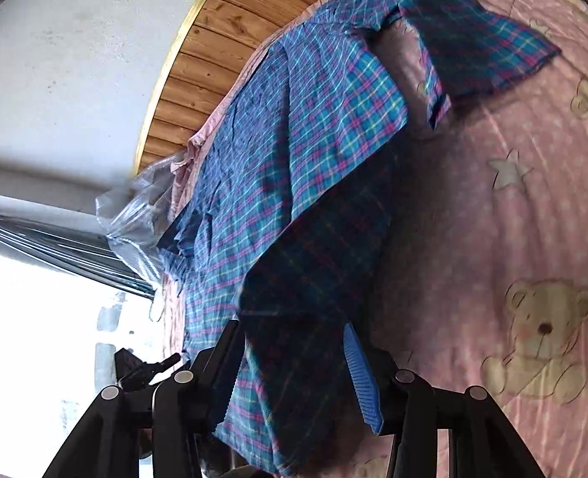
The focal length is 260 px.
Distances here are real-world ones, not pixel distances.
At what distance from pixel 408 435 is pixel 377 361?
0.04 metres

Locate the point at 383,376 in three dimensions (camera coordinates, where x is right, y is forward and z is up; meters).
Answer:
(0.032, 0.078, -0.048)

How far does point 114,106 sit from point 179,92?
24.6cm

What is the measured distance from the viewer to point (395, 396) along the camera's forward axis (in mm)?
71

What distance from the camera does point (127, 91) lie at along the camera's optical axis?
0.58m

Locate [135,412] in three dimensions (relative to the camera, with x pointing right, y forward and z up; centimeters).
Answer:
(-5.1, 5.8, -5.4)

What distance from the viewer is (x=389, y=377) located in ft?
0.25

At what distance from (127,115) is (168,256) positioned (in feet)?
1.68

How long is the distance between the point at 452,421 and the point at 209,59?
0.77 metres

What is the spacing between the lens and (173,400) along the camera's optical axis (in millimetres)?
61

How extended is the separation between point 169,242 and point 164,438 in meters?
0.72

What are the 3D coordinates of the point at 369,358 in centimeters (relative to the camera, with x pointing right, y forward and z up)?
(2.9, 8.9, -4.5)

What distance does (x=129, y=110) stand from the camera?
0.65 m

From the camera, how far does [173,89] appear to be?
615 millimetres

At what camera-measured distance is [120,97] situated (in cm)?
59.5

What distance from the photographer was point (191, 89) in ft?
2.06

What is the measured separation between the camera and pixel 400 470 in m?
0.04

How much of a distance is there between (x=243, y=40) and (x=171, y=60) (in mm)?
206
